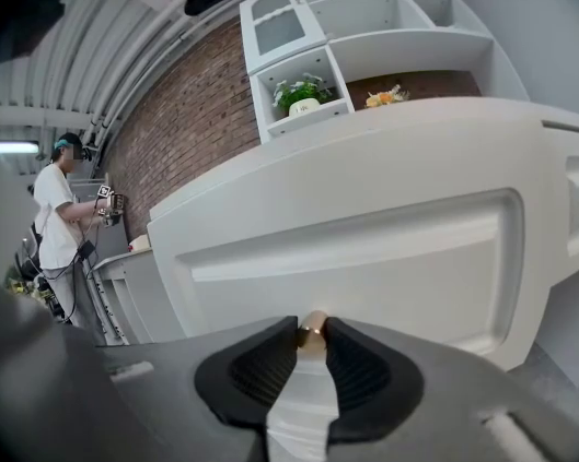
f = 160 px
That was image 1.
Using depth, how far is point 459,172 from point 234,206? 159 mm
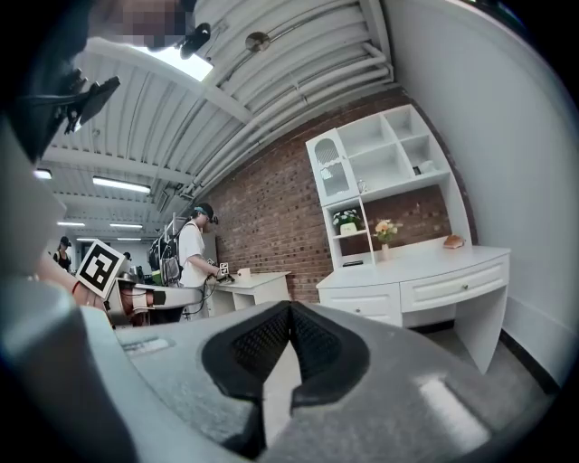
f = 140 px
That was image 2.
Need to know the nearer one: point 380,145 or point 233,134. point 380,145
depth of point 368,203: 1120 mm
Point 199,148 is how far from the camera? 1931 mm
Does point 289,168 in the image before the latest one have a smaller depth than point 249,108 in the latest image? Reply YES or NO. YES
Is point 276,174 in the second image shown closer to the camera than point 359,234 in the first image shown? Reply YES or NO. NO
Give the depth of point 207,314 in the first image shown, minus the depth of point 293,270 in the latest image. -1374 mm
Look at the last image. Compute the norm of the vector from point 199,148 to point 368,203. 2740 mm
